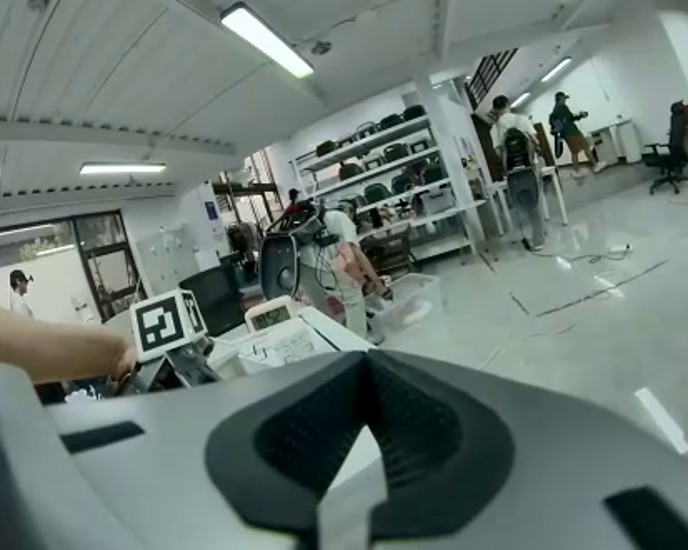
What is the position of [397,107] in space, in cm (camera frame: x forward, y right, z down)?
(351.6, 86.6, -276.6)

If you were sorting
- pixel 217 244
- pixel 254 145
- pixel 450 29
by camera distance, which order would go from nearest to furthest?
pixel 450 29 < pixel 254 145 < pixel 217 244

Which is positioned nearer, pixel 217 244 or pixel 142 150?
pixel 142 150

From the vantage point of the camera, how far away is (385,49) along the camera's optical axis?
7.474 feet

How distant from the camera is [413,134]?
9.689 feet

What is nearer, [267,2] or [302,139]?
[267,2]

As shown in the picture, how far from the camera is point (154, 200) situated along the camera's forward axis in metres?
4.025

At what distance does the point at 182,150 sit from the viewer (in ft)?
10.085

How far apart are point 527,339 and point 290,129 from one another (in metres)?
4.021

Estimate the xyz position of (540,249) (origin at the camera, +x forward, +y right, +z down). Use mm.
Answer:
(2104, 1974, -189)

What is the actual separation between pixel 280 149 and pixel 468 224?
3.420 m

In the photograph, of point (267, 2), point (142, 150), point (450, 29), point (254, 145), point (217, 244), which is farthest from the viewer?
point (217, 244)

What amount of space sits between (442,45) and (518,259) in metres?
2.766

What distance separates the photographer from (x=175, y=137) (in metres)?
2.902

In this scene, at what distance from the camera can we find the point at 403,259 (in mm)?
2842

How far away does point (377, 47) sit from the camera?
2.215 metres

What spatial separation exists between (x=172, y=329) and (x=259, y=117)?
12.820 feet

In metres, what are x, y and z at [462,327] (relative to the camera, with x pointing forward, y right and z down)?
(1.665, 0.816, 0.389)

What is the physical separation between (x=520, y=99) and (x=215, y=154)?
5.887 metres

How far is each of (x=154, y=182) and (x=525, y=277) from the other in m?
5.824

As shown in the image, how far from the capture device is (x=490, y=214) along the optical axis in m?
3.078

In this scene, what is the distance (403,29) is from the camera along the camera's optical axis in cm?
192.4

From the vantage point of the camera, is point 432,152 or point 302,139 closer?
point 432,152
